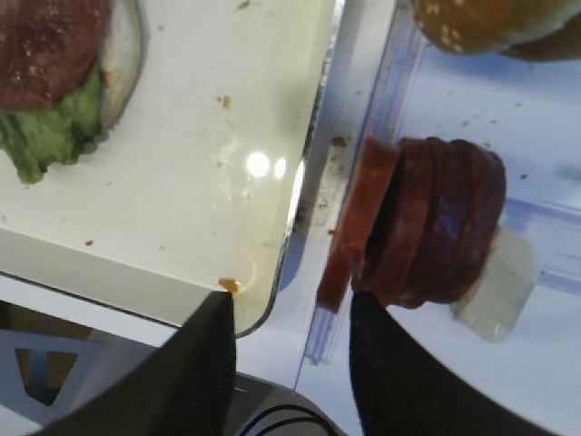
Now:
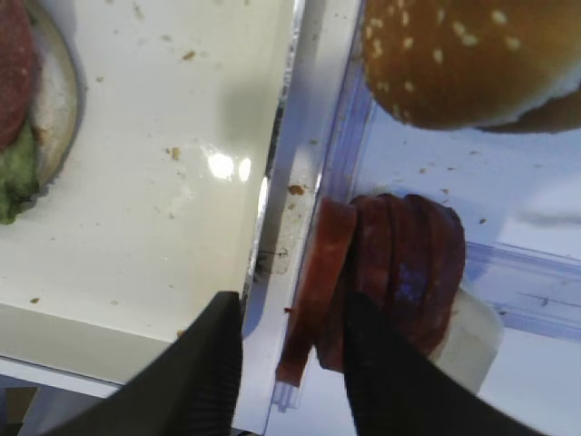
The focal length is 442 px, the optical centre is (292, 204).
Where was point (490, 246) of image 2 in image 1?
[532, 203]
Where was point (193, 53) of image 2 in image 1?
[248, 2]
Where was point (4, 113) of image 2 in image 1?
[76, 54]
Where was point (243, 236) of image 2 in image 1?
[286, 185]
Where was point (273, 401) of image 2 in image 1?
[306, 354]
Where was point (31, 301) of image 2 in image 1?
[86, 243]
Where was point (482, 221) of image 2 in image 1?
[524, 176]
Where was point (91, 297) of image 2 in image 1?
[141, 240]
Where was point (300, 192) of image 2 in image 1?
[343, 144]
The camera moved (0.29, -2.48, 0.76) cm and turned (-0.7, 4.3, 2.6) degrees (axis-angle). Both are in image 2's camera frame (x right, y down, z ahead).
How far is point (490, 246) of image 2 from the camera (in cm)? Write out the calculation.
Match in image 1: (532, 203)
Lens distortion: small
Corrected for the turn = (532, 203) rotated by (0.7, -4.3, -2.6) degrees = (490, 188)
Disparity in y = 188 − 246 = -58 px
Pixels from centre = 188 − 204 = -16 px
Depth = (focal length × move down − pixels from centre × move ahead) / disparity = (442 × (-2.48) − (-16) × 0.76) / (-58) = (-1096.16 − (-12.16)) / (-58) = -1084 / (-58) = 18.7 cm
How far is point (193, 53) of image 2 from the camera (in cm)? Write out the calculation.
Match in image 1: (248, 2)
Lens distortion: small
Corrected for the turn = (248, 2) rotated by (0.7, -4.3, -2.6) degrees = (204, -4)
Disparity in y = -4 − 53 = -57 px
Pixels from centre = -4 − 204 = -208 px
Depth = (focal length × move down − pixels from centre × move ahead) / disparity = (442 × (-2.48) − (-208) × 0.76) / (-57) = (-1096.16 − (-158.08)) / (-57) = -938.08 / (-57) = 16.5 cm
